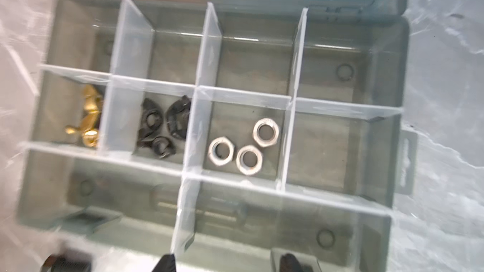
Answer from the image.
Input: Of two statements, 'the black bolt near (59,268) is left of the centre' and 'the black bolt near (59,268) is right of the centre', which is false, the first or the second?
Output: the second
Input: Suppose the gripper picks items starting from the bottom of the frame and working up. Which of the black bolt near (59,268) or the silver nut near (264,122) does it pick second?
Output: the silver nut
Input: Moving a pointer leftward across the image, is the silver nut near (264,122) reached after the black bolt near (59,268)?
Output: no
